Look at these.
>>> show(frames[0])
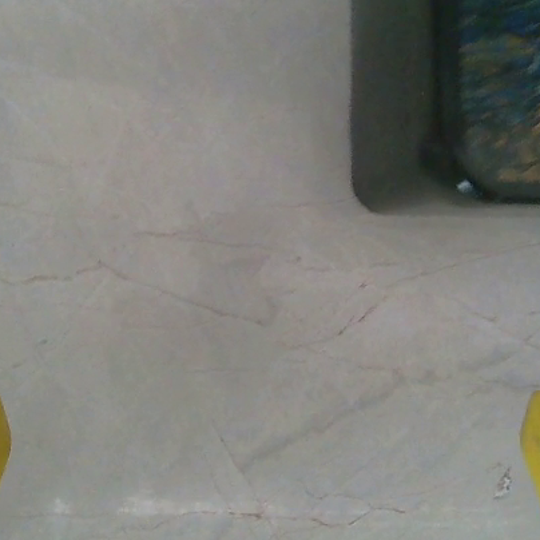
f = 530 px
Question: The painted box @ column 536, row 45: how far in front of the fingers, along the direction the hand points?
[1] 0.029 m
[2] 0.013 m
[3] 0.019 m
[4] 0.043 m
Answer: 4

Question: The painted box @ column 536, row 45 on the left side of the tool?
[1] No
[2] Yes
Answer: 1

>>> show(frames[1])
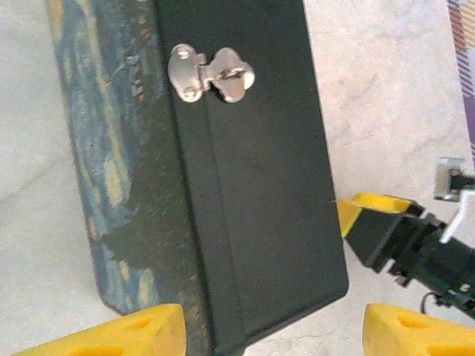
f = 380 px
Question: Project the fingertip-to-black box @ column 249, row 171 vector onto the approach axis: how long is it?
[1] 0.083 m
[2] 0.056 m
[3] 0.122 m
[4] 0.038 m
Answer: 1

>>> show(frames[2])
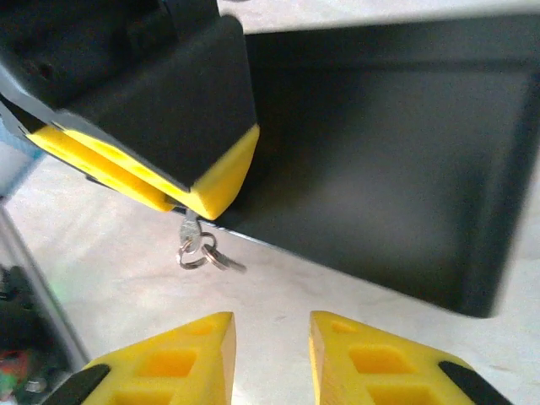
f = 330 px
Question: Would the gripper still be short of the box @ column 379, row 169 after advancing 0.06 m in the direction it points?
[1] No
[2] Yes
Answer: 1

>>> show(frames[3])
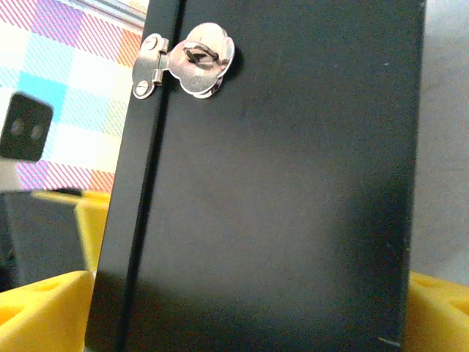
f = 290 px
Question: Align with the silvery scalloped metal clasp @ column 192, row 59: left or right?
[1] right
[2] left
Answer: 2

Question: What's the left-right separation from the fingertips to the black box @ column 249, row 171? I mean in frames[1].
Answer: Left by 0.010 m

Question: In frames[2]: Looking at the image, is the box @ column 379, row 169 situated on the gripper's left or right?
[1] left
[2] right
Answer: 2

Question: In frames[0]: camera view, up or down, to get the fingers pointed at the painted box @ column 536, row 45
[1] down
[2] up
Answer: 2

